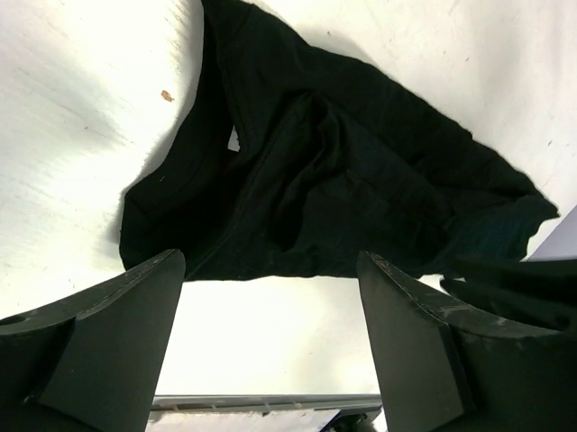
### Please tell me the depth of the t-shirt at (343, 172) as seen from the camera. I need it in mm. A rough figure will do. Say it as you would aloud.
Two hundred thirty-one millimetres

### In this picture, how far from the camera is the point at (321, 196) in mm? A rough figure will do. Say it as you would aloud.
Two hundred thirty-eight millimetres

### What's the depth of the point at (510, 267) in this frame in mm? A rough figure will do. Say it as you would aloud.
Two hundred seventy-six millimetres

